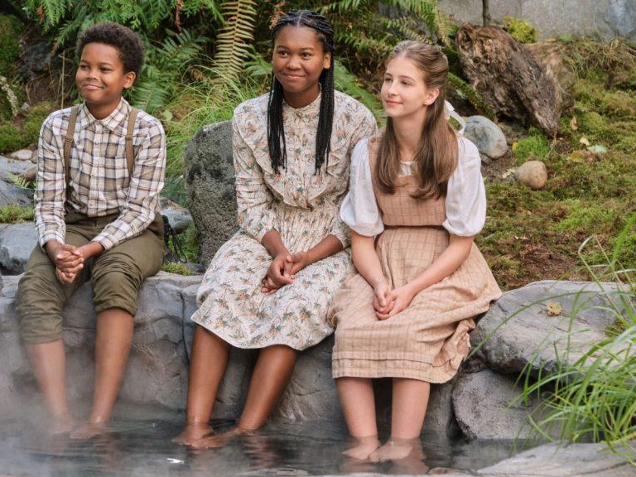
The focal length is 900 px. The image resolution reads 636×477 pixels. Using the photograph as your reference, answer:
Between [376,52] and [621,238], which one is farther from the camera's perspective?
[376,52]

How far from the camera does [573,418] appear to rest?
2800 mm

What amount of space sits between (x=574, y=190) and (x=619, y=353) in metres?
3.10

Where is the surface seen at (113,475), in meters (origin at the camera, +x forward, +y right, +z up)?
(3.05, -0.69, -0.80)

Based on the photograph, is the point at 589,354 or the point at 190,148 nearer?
the point at 589,354

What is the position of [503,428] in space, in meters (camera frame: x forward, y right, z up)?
(3.59, 0.74, -0.76)

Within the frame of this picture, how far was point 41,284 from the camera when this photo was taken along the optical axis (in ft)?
13.1

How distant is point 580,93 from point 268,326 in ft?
14.2

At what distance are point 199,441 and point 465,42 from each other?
4246 millimetres

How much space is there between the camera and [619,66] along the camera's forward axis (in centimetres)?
761

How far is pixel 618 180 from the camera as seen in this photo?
587 centimetres

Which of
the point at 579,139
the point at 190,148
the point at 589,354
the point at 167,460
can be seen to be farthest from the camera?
the point at 579,139

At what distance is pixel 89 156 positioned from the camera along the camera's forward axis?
4308 mm

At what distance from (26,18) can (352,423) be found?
5.86 m

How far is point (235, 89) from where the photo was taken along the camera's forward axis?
21.7ft

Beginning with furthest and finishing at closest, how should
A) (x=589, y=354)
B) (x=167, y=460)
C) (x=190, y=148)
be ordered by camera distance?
1. (x=190, y=148)
2. (x=167, y=460)
3. (x=589, y=354)

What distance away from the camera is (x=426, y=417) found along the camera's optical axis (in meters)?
3.77

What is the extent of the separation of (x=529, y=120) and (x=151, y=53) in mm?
3007

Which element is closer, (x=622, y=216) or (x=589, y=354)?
(x=589, y=354)

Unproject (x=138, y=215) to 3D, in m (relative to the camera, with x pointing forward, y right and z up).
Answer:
(4.26, -0.84, 0.11)

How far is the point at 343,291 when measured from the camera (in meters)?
3.84

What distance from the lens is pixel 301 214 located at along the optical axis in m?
4.22

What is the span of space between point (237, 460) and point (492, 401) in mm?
1081
